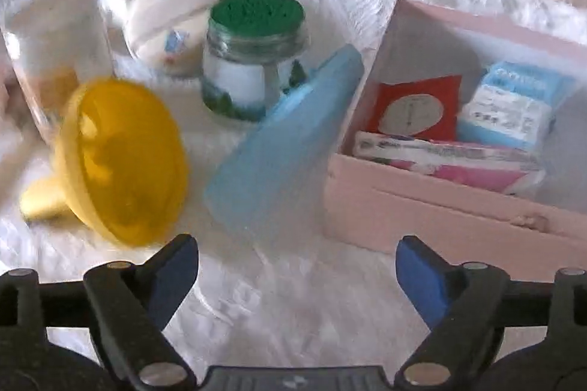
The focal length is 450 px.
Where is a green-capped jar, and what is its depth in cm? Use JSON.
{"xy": [257, 42], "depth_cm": 27.4}
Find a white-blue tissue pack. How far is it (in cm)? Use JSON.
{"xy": [514, 104], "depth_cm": 27.3}
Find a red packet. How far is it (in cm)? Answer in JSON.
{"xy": [421, 110], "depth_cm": 30.1}
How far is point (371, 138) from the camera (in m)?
0.229
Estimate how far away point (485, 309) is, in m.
0.072
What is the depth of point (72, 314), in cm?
7.9
